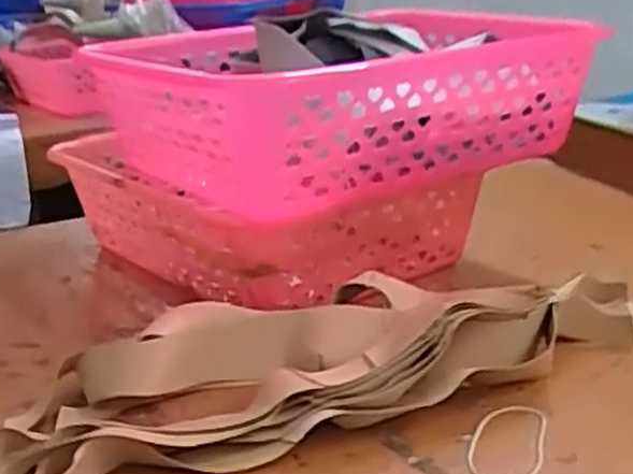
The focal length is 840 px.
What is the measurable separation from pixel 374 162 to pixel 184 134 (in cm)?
14.9

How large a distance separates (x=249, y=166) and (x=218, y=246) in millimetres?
90

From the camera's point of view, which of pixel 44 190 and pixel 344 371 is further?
pixel 44 190

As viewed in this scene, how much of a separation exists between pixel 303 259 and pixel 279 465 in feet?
0.72

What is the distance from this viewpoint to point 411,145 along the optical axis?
66.3cm

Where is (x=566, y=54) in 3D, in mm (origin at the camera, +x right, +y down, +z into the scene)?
(204, -149, 696)

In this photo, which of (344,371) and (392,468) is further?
(344,371)

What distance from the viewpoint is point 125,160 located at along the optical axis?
87.8cm

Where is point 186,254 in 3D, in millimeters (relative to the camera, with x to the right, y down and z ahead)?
(-126, 17, 807)

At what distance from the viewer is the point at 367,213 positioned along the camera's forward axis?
2.351ft

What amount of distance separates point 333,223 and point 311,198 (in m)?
0.06

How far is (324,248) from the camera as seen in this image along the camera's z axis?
0.72m

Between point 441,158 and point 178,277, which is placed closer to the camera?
point 441,158

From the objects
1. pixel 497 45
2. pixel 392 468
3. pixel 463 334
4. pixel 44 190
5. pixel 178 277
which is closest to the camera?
pixel 392 468

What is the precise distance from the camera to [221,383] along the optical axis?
63.8 centimetres

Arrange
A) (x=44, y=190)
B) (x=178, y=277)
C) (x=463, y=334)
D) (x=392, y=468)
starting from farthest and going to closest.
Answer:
(x=44, y=190)
(x=178, y=277)
(x=463, y=334)
(x=392, y=468)

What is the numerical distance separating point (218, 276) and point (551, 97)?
0.32 metres

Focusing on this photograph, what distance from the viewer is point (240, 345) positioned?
2.089ft

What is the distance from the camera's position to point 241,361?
637 mm

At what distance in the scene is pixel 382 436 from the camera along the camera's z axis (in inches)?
22.35

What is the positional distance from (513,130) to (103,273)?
0.43m

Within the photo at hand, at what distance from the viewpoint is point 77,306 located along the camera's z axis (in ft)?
2.70

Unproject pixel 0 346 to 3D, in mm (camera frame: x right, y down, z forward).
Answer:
(-277, 96, 723)
